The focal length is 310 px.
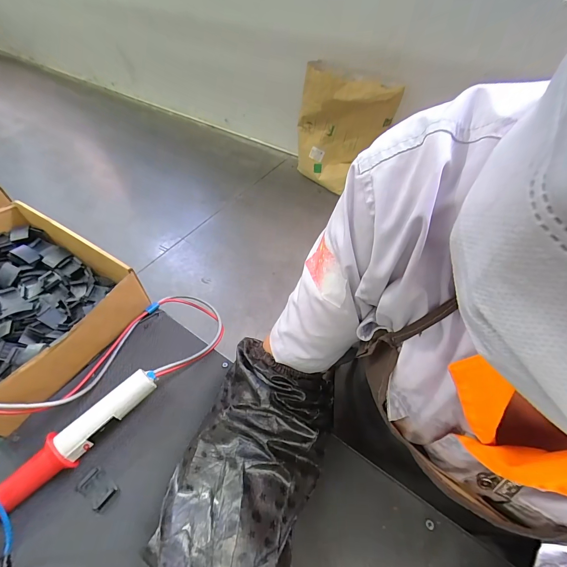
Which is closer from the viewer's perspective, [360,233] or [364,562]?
[360,233]

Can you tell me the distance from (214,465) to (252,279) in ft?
3.84

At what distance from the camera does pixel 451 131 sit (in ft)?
0.57

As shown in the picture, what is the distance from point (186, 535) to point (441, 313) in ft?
0.87

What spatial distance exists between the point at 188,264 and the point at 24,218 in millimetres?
1001

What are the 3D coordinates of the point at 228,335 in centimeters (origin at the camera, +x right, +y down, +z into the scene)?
(-21.9, 20.6, 125.4)

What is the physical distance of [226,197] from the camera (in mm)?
1835

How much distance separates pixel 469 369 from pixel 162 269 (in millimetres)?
1452

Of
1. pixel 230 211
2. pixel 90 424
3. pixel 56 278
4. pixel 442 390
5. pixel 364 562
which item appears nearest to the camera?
pixel 442 390

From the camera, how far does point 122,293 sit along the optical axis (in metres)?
0.41

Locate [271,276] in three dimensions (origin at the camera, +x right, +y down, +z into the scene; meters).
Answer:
(-0.056, -0.032, 1.446)

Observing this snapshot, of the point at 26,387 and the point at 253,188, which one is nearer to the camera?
the point at 26,387

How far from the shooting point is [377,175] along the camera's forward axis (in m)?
0.20

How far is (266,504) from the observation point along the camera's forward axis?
275 millimetres

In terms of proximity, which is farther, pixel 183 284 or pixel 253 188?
pixel 253 188

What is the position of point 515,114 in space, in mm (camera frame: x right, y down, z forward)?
(117, -85, 158)

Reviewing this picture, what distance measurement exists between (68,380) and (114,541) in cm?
18.7

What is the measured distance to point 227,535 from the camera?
251 mm

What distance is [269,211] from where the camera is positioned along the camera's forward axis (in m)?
1.88

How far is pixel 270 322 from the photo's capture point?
1292mm

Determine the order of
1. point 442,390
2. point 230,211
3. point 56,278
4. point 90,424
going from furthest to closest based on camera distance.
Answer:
point 230,211
point 56,278
point 90,424
point 442,390

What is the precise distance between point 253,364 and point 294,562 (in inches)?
7.19

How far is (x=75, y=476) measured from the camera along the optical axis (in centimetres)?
32.8
